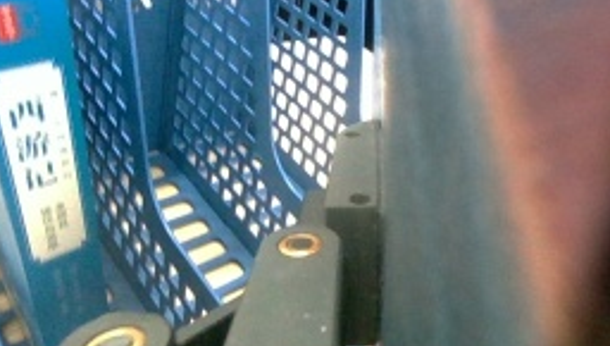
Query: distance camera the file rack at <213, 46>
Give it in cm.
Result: 36.6
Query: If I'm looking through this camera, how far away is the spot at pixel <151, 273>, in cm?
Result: 32.7
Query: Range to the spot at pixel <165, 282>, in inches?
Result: 12.5
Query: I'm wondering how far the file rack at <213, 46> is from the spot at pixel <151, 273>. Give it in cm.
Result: 15.4
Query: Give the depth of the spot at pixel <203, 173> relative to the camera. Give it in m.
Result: 0.425
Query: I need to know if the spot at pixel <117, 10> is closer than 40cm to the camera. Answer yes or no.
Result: Yes.
